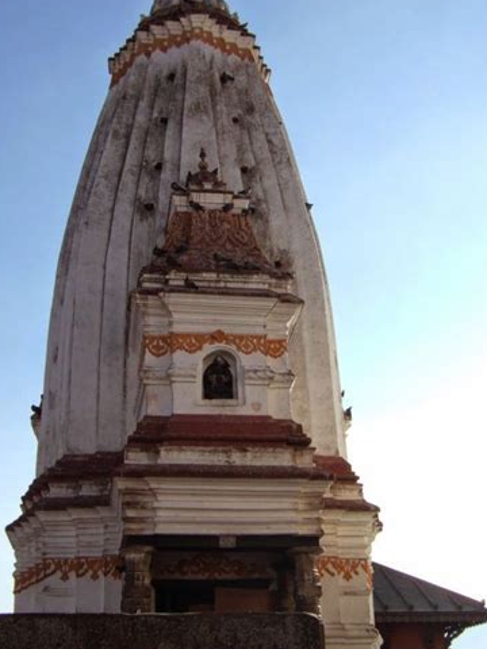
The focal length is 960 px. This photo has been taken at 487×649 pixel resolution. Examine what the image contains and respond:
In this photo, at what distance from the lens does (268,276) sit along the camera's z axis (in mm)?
18364

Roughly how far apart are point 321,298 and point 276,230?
6.62 ft

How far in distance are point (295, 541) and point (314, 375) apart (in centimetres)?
716

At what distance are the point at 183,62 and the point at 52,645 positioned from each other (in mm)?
21762

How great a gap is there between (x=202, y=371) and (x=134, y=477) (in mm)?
2749

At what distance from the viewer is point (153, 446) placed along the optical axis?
16.3 m

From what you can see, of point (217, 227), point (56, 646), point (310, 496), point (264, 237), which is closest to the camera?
point (56, 646)

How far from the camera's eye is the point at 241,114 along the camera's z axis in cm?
2556

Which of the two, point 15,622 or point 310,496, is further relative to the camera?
point 310,496

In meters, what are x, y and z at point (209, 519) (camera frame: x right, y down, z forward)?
(-0.57, 3.24, 16.00)

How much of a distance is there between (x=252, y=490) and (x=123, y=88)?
14.5 m

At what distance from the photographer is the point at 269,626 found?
22.6 feet

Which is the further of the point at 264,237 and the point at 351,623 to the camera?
the point at 264,237

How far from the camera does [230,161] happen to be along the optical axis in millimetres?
24350

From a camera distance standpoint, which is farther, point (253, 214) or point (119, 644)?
point (253, 214)

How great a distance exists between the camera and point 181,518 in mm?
15908

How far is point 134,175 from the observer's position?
24.3 metres

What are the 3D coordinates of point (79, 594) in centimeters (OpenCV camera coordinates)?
(-332, 544, 1945)

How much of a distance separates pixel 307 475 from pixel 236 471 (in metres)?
1.20

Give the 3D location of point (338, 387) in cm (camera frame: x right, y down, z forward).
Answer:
(231, 152, 2341)

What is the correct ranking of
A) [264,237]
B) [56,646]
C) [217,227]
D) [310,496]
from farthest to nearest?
[264,237]
[217,227]
[310,496]
[56,646]

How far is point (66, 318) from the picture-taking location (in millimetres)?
23322

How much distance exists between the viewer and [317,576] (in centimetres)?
1586
